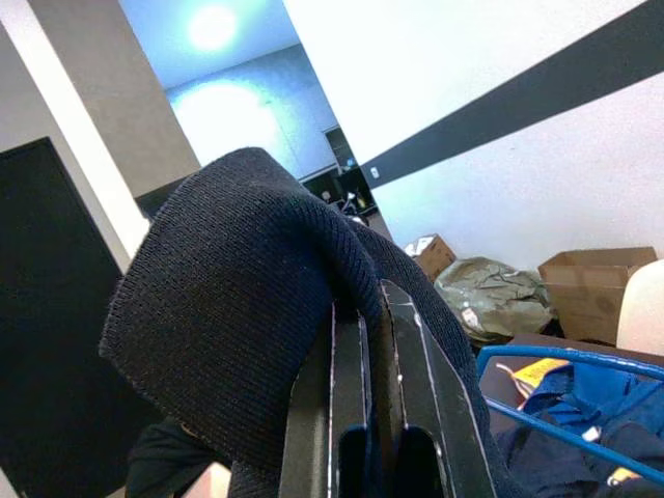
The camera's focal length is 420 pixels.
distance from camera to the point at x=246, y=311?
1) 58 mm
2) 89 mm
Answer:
2) 89 mm
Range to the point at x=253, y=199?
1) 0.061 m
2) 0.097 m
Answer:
2) 0.097 m
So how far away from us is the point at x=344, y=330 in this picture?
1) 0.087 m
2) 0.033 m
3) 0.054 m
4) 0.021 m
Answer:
1) 0.087 m
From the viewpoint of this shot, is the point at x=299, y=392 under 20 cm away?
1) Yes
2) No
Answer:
1) Yes
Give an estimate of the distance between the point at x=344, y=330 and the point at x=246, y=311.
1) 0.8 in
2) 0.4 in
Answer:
1) 0.8 in
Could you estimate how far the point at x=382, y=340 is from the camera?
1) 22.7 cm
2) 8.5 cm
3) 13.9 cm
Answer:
2) 8.5 cm
